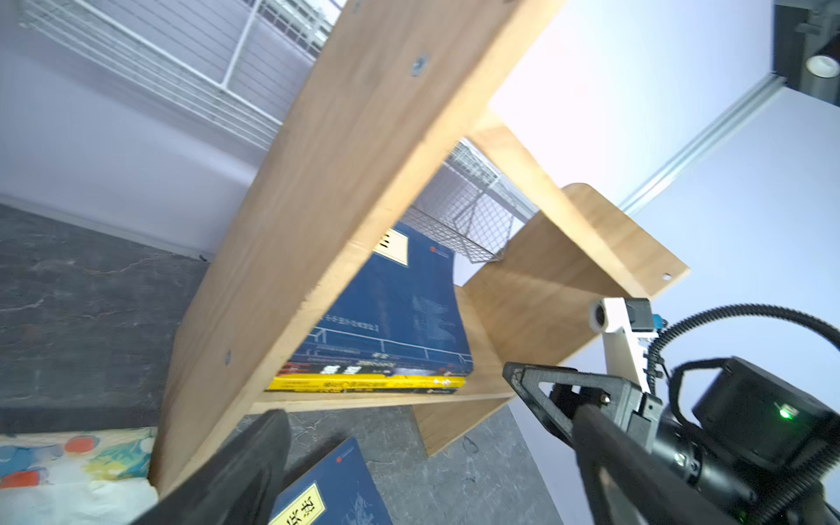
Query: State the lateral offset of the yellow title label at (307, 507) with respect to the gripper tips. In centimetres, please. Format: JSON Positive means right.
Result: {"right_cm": -13.4}
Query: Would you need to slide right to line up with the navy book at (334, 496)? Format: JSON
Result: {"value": false}
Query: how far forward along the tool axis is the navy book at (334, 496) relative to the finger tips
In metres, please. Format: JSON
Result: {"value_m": 0.145}
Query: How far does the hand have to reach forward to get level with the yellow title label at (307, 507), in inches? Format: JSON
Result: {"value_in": 5.0}
